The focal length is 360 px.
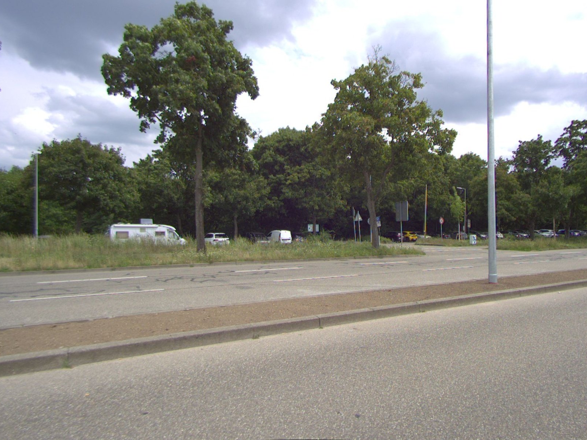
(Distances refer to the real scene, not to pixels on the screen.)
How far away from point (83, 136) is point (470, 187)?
4883 centimetres

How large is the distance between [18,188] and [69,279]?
2700cm

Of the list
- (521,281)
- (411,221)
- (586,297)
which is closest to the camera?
(586,297)

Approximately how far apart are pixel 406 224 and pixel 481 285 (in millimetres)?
54633

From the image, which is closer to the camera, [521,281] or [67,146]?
[521,281]

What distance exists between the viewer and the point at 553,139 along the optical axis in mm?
42161

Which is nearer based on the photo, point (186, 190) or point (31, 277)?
point (31, 277)

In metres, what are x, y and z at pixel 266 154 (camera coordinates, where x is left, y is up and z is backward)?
(3.19, 7.34, -42.75)

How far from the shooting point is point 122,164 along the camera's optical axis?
34.7m

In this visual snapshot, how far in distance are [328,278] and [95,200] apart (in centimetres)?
3499

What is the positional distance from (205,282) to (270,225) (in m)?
37.5

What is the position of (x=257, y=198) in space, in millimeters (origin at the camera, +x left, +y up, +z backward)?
(3745, 2145, -38222)

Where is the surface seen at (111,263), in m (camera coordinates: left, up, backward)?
(7.31, -1.67, -14.89)

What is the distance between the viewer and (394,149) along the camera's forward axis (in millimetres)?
22660

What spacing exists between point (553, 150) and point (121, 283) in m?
50.5

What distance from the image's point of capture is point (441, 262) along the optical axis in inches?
576

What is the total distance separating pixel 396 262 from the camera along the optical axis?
1512 cm

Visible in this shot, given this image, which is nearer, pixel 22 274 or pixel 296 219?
pixel 22 274

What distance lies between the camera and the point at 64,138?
100 ft

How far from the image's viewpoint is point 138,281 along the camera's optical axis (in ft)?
32.2

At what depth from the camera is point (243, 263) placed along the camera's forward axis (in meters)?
15.8

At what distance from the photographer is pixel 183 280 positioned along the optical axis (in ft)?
32.2

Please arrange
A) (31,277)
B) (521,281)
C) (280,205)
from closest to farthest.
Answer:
(521,281)
(31,277)
(280,205)
